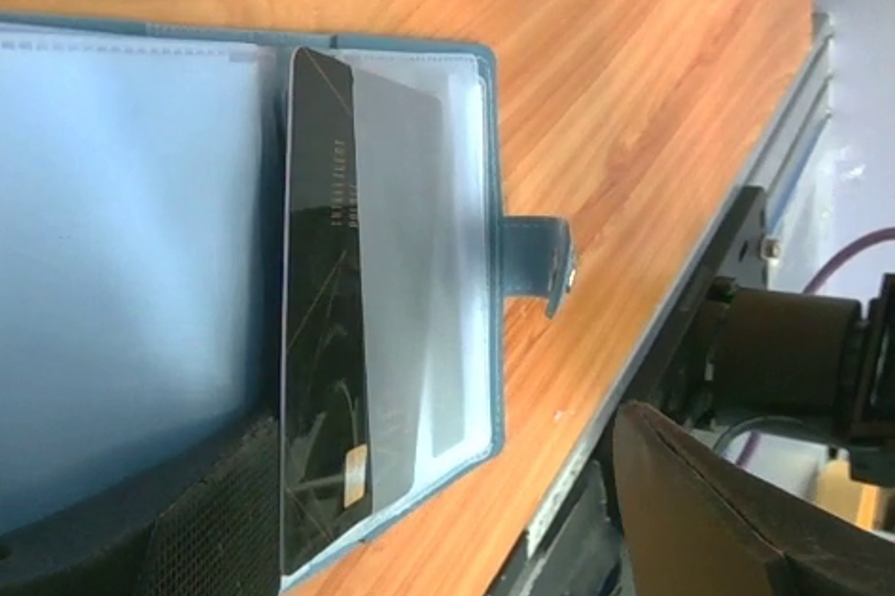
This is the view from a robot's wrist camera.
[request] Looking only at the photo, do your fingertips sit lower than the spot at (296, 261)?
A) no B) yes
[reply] B)
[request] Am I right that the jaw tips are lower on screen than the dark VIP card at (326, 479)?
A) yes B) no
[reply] B)
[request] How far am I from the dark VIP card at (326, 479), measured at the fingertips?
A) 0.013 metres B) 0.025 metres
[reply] B)
